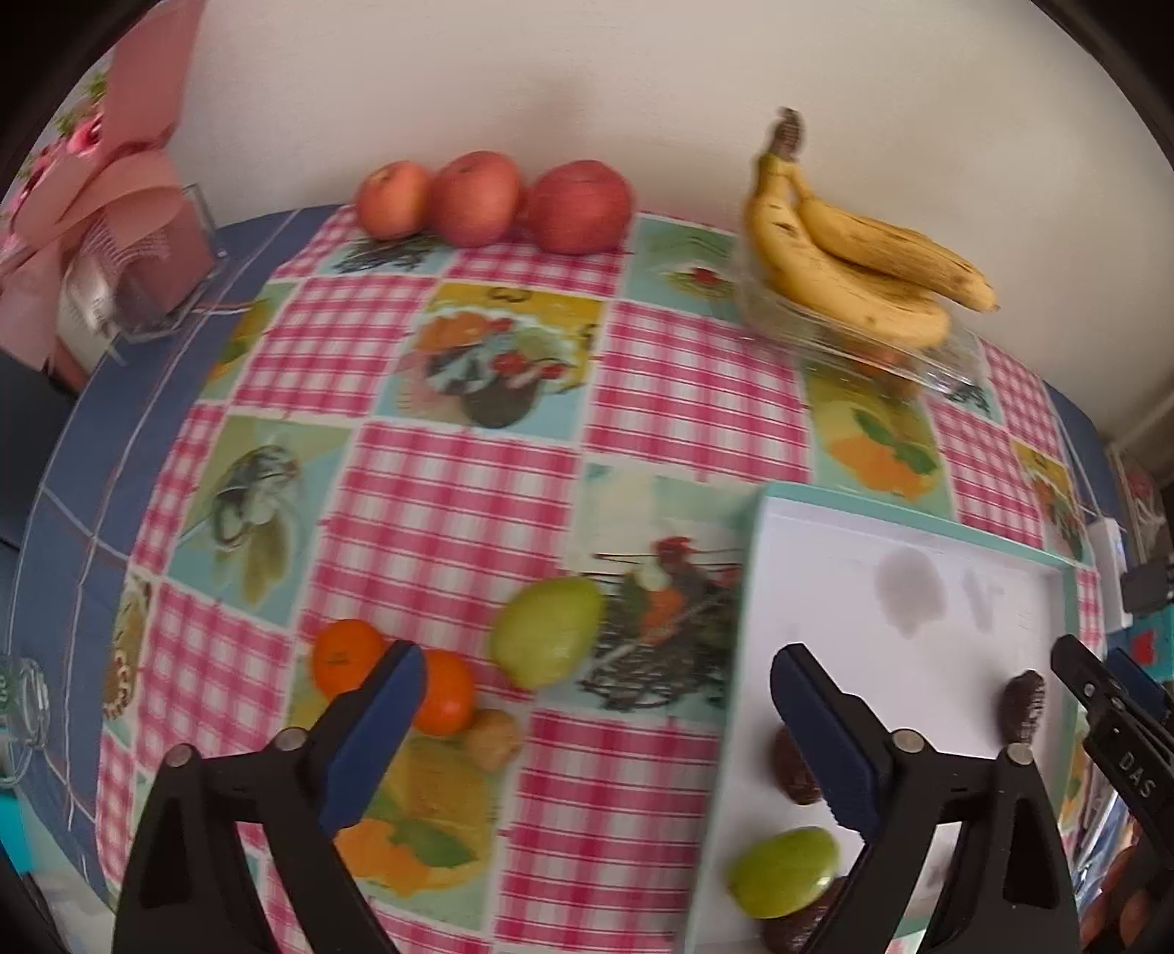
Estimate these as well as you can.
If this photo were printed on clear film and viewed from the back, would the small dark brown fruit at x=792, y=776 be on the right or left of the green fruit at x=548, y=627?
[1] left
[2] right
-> 1
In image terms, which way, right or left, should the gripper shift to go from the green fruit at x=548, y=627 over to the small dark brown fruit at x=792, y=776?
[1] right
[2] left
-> 1
